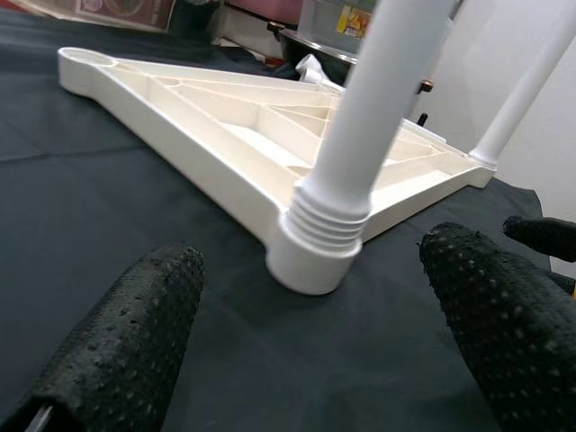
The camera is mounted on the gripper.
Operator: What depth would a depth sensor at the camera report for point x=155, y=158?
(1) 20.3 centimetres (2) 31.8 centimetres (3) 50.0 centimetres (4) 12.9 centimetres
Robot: 2
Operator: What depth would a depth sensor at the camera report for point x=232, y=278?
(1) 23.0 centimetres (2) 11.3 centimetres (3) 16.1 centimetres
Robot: 1
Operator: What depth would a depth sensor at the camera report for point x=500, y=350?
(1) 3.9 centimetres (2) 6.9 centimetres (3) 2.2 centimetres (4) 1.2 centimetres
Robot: 2
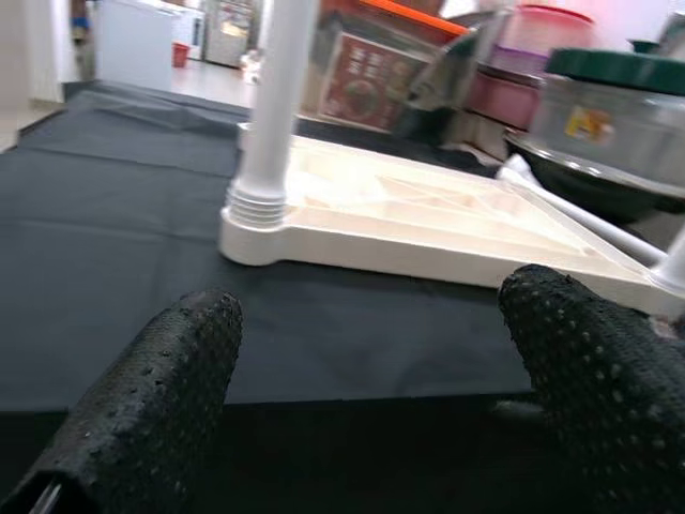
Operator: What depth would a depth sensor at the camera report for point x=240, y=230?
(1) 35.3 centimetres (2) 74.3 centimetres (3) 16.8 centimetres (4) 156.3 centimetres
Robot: 1
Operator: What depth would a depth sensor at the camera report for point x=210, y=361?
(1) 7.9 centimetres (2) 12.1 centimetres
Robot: 1
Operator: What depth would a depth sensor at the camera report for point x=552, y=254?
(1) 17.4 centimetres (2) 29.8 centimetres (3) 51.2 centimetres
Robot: 3
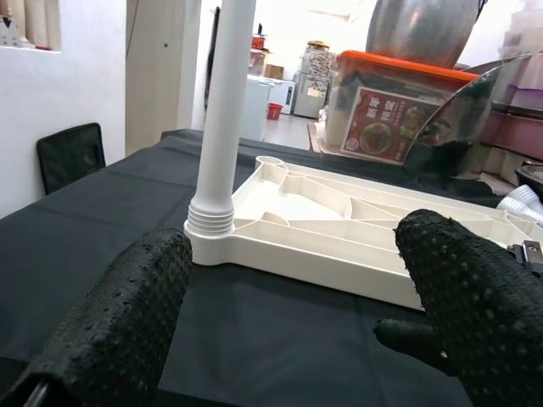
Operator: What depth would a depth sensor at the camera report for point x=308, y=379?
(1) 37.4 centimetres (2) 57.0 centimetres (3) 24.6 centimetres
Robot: 3
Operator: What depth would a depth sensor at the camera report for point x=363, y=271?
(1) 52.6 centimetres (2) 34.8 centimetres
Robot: 2
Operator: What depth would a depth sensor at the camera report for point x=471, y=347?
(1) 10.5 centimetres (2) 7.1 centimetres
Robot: 2
